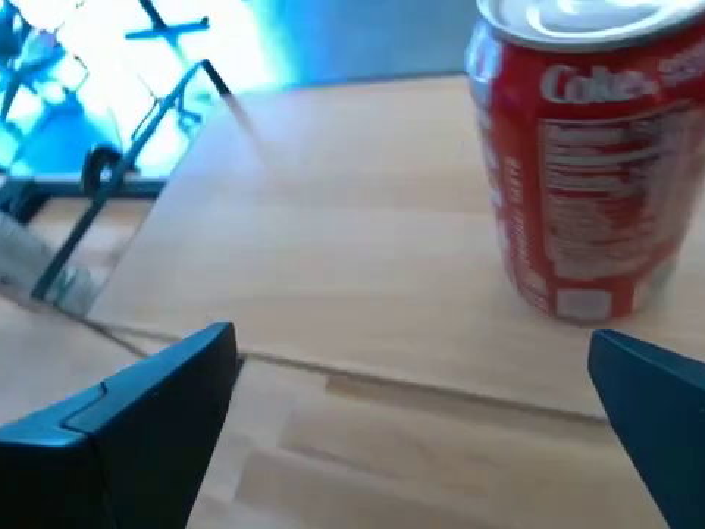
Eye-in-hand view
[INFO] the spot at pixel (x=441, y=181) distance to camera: 9.8 inches
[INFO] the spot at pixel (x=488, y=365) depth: 7.4 inches
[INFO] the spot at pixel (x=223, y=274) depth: 10.7 inches
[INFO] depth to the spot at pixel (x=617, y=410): 3.7 inches
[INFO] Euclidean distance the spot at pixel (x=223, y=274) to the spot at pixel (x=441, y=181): 5.2 inches
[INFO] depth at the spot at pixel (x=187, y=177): 13.2 inches
